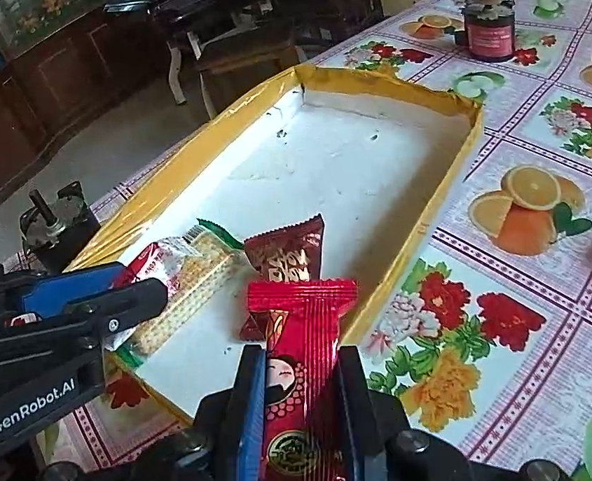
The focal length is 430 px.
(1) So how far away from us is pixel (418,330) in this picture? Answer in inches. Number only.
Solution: 8.7
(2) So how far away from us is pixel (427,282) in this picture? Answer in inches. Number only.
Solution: 9.5
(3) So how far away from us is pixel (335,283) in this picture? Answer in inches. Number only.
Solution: 5.1
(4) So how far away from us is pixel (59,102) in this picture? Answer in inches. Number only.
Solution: 94.6
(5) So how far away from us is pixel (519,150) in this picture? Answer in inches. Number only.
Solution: 11.7
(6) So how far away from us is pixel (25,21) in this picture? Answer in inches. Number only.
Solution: 83.0
